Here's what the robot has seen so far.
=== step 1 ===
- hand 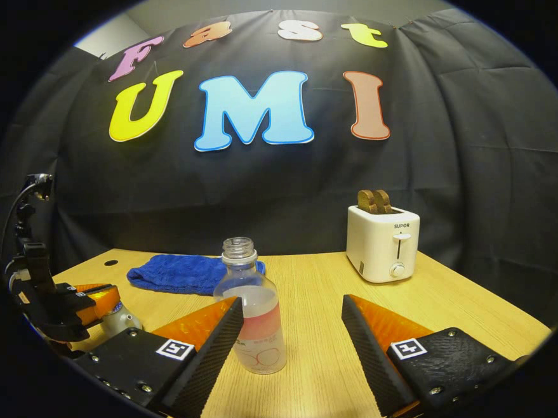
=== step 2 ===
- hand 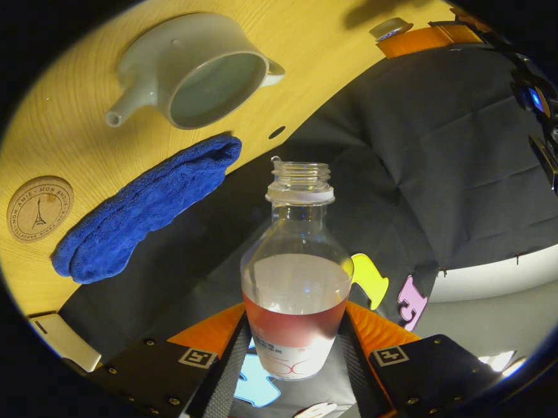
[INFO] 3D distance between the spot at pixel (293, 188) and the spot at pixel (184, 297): 447 millimetres
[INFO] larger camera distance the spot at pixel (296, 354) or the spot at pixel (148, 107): the spot at pixel (148, 107)
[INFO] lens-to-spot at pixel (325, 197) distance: 85 millimetres
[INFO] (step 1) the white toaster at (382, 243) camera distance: 349 millimetres
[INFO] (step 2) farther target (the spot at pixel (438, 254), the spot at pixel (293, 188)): the spot at pixel (438, 254)
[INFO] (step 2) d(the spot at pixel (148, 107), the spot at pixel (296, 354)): 230 millimetres
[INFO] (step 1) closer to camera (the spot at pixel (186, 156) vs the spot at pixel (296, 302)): the spot at pixel (296, 302)
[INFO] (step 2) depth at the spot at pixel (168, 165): 235 millimetres
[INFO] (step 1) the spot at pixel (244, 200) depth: 594 millimetres
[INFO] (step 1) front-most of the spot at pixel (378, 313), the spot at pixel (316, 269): the spot at pixel (378, 313)
